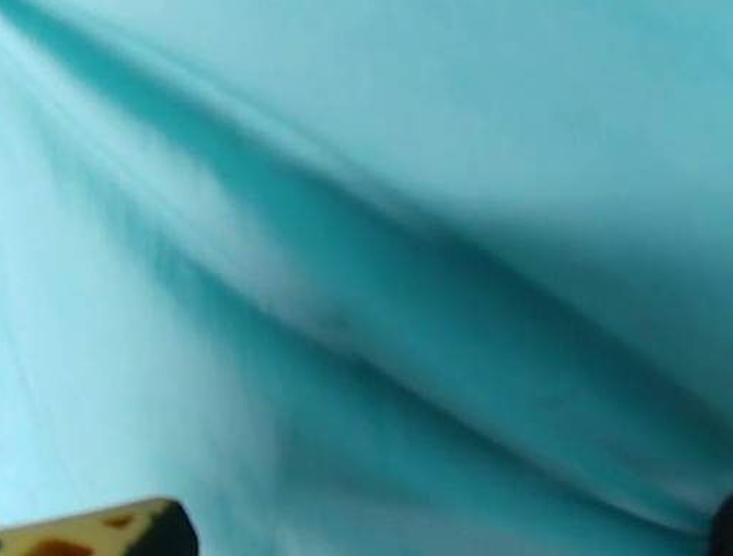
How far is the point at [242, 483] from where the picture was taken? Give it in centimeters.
Depth: 12.5 centimeters.
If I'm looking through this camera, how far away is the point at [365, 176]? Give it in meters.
About 0.114 meters.
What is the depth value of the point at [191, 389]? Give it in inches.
Looks like 5.1 inches.
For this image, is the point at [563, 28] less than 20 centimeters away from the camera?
yep
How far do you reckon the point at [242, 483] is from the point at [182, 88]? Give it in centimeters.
Close to 9.0 centimeters.
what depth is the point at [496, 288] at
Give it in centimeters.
Estimated at 10.4 centimeters.
